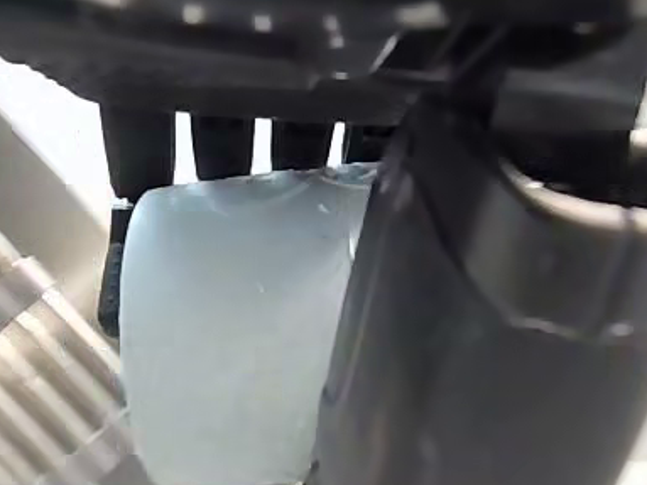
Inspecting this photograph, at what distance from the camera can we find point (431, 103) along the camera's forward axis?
67 millimetres

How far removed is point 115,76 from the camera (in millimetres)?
71

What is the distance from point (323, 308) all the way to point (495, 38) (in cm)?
5.0

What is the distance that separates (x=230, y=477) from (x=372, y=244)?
2.37 inches

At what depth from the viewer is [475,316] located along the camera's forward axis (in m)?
0.064

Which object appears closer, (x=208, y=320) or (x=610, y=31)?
(x=610, y=31)

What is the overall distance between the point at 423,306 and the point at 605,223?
0.022 meters

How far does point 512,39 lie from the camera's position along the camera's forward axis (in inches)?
2.57

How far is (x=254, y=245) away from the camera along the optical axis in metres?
0.097

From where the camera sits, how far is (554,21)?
64mm

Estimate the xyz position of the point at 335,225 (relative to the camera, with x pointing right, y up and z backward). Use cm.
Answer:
(0.2, 0.3, -9.5)

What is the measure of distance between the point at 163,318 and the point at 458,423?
0.185ft

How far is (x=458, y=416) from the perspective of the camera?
0.069m

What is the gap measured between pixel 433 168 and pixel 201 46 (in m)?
0.031

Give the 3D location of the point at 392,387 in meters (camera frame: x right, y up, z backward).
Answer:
(0.009, -0.020, -0.071)

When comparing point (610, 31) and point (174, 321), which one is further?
point (174, 321)

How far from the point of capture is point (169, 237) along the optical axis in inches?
3.92

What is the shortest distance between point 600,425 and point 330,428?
0.038 meters

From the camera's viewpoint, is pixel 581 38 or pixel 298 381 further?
pixel 298 381

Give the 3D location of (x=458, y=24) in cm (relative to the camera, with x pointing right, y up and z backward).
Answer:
(1.6, 2.6, -6.1)

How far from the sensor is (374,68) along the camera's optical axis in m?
0.068
